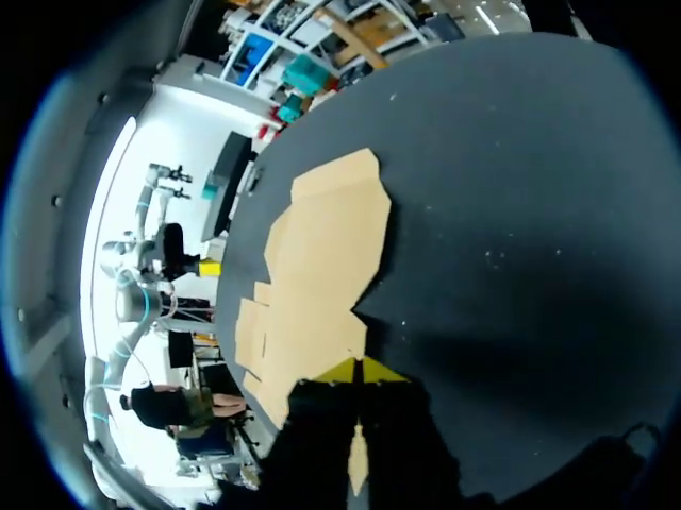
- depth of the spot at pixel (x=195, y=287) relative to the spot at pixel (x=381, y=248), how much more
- The difference in camera distance, the spot at pixel (x=195, y=287) minus the spot at pixel (x=381, y=248), is 232.0 cm.
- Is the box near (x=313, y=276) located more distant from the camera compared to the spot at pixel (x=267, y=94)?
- No.
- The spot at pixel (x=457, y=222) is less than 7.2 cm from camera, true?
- No.
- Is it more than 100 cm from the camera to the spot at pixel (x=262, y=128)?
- Yes.
